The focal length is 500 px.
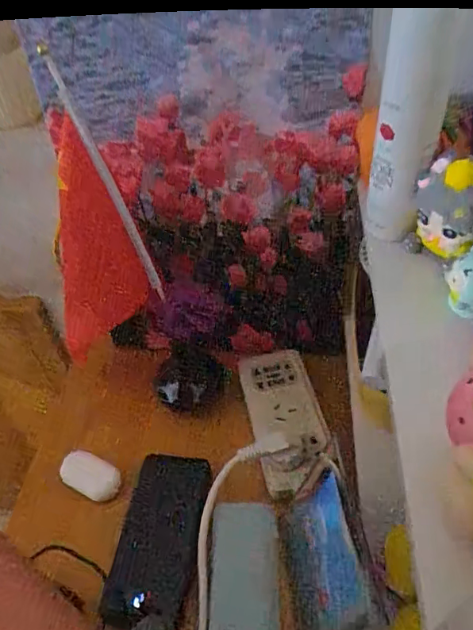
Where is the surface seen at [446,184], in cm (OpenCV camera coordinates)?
(15.7, -9.8, 37.1)

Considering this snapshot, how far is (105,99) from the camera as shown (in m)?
0.44

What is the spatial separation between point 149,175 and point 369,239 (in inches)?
9.00

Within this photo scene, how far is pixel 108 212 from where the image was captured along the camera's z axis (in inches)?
19.90

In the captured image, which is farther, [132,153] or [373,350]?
[373,350]

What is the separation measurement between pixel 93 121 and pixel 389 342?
0.37 m

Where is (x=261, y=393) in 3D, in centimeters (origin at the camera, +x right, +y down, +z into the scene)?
(2.9, 9.1, 57.4)

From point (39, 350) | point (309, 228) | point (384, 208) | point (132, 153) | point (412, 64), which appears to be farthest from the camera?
point (39, 350)

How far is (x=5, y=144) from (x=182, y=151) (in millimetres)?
199

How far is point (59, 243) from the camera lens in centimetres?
59.7

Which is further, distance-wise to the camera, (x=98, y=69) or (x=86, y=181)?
(x=86, y=181)

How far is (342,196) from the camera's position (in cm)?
53.5

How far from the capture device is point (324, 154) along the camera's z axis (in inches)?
22.56

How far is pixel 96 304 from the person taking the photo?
2.145 feet

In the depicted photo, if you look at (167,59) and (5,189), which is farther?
(5,189)

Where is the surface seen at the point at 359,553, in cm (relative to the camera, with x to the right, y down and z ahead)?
(11.4, 22.1, 45.9)

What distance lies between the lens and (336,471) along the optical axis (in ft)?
1.60

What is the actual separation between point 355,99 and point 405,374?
28.5 centimetres

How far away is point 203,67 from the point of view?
0.39 meters

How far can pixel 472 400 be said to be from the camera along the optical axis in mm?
230

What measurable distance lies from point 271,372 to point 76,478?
0.24 m

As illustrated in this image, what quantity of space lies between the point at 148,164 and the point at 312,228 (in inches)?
7.17

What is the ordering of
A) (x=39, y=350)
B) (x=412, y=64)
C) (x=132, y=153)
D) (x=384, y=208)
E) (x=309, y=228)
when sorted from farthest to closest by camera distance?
(x=39, y=350) > (x=309, y=228) > (x=132, y=153) > (x=384, y=208) > (x=412, y=64)
